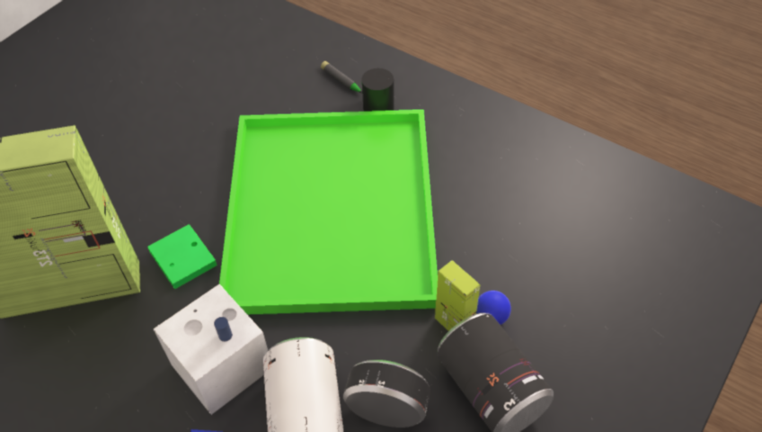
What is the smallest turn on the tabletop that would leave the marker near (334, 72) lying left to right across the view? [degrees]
47°

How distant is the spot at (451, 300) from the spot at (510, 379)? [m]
0.11 m

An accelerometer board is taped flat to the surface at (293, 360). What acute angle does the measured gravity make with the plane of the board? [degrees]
85°

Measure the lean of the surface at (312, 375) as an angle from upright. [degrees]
68°

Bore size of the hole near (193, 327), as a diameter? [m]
0.02 m

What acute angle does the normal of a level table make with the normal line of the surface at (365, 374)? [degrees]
30°

